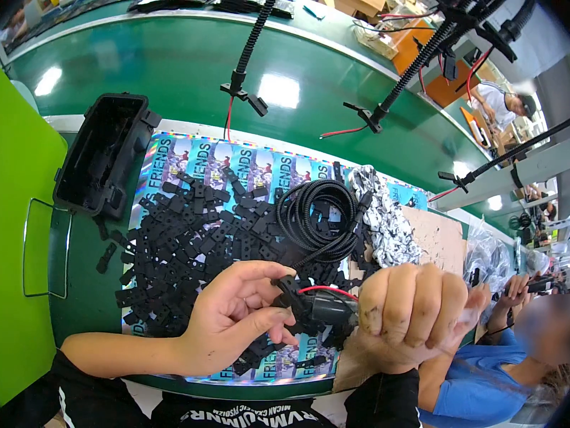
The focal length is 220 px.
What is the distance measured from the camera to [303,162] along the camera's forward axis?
0.367m

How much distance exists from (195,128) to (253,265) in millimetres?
275

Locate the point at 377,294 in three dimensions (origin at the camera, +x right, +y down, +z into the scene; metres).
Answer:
(0.059, 0.050, 0.123)

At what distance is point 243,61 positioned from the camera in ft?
0.506

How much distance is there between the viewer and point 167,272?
0.265 m

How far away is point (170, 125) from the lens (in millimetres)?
309

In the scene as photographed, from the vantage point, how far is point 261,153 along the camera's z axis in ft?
1.140

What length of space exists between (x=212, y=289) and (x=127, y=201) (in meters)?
0.216

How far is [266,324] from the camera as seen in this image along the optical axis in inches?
6.26

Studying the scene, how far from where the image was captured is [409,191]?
0.431m

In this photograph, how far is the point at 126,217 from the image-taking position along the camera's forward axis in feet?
0.857

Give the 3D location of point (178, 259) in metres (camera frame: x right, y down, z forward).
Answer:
(-0.147, 0.062, 0.274)

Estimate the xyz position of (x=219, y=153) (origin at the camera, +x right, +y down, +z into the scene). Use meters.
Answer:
(-0.103, -0.096, 0.329)

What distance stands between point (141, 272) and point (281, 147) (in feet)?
0.982

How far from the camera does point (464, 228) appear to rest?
478 millimetres
